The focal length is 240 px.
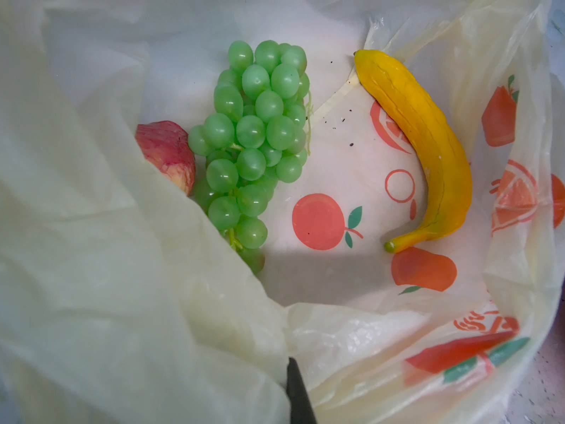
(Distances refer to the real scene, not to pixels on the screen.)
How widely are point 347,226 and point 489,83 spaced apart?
0.421 ft

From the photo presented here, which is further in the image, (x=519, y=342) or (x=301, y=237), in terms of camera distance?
(x=301, y=237)

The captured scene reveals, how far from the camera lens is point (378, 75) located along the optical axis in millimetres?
202

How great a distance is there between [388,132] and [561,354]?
0.232 metres

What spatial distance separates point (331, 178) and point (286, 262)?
0.074 meters

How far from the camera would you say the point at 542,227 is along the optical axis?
0.357 ft

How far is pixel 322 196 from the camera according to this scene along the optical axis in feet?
0.611

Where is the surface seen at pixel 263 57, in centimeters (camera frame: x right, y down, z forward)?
(-1.2, -9.2, 15.7)

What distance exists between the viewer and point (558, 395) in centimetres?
18.5

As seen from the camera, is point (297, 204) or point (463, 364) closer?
point (463, 364)

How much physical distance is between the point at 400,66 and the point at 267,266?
0.183 metres

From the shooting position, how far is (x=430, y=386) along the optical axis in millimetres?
86

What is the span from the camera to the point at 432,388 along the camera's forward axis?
0.280 feet

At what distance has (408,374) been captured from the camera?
0.088 m

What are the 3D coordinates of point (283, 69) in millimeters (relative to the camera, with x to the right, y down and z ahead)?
(1, -80, 149)

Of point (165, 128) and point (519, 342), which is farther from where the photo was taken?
point (165, 128)

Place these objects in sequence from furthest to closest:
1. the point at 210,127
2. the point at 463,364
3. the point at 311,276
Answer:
1. the point at 311,276
2. the point at 210,127
3. the point at 463,364

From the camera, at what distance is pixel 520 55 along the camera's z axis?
5.74 inches

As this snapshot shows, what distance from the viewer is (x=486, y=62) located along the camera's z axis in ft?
0.538

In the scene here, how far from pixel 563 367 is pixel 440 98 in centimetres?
23.8

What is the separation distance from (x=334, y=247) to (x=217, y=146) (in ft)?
0.341

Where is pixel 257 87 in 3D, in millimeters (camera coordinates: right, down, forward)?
(-15, -71, 151)

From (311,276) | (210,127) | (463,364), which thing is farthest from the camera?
(311,276)
